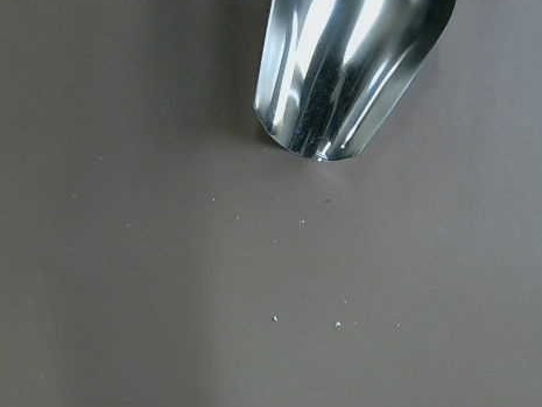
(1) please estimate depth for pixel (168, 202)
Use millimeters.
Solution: Somewhere near 336 millimeters.
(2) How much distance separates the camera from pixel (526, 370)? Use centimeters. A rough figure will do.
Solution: Somewhere near 33 centimeters.
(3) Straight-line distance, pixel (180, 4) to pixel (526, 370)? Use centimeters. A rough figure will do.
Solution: 32 centimeters
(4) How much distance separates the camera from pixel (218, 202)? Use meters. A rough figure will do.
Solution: Roughly 0.34 meters.
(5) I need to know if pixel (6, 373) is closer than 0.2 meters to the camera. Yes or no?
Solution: no
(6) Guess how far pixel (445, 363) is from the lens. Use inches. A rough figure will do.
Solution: 13 inches from the camera.
